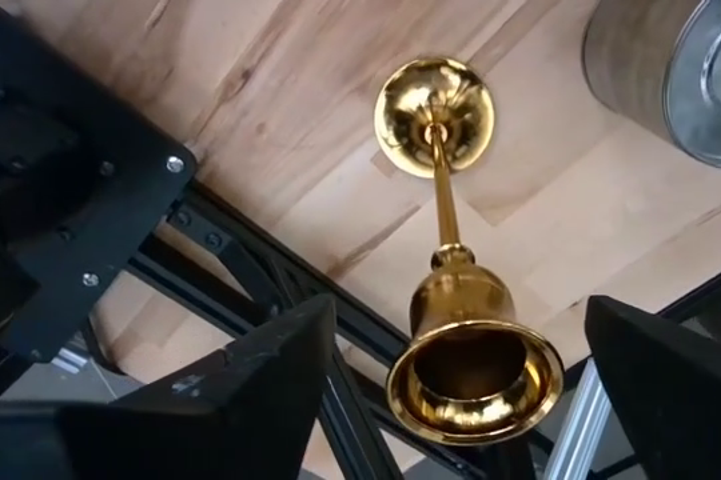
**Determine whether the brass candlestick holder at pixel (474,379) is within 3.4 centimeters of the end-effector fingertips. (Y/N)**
Y

